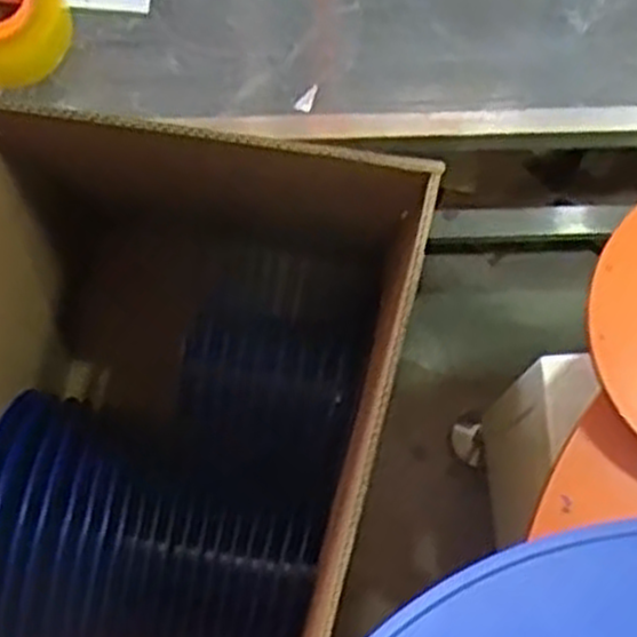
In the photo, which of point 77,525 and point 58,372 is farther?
point 58,372

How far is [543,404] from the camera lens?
2.929 ft

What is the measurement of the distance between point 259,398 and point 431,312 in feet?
1.732

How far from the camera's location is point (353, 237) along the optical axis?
3.793 ft

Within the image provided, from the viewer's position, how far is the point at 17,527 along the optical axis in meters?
0.897

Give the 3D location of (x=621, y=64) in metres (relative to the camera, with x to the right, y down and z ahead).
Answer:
(0.308, -0.255, 0.975)

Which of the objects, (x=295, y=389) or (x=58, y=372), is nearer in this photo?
(x=295, y=389)

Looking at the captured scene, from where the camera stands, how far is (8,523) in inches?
35.26

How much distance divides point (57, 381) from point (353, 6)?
571mm

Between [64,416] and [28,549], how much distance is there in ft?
0.470

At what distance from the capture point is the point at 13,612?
0.903 metres

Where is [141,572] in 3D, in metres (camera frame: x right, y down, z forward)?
(-0.181, 0.260, 0.911)

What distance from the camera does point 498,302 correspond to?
1382mm

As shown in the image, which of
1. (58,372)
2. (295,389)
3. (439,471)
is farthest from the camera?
(439,471)

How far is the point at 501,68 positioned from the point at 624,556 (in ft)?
2.324

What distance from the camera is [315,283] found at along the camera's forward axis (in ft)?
3.829

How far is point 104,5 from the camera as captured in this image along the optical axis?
954 millimetres

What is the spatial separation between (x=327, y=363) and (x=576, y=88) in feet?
1.253

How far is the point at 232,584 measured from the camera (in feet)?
3.038

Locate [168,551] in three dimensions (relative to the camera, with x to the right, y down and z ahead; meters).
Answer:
(-0.154, 0.239, 0.915)

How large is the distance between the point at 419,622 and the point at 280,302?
0.819m

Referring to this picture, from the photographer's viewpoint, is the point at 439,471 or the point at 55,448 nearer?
the point at 55,448

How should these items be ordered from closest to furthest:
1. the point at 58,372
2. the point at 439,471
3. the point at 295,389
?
the point at 295,389
the point at 58,372
the point at 439,471
